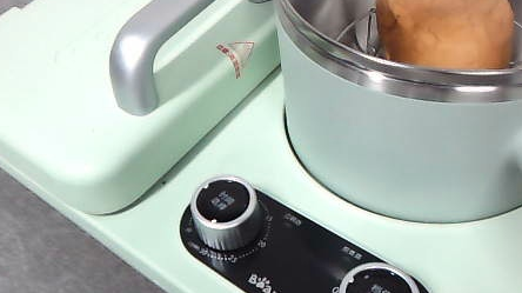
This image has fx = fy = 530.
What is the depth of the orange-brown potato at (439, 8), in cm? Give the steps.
True size ≈ 5.6 cm
Edge pixels: (377, 4), (513, 13)
Apparent size = sqrt((513 - 377)^2 + (13 - 4)^2) = 136 px
Distance = focal length * true size / apparent size = 530 * 5.6 / 136 = 21.8 cm
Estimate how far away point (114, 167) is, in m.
0.273
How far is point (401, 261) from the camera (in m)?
0.250
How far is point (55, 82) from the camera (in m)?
0.313
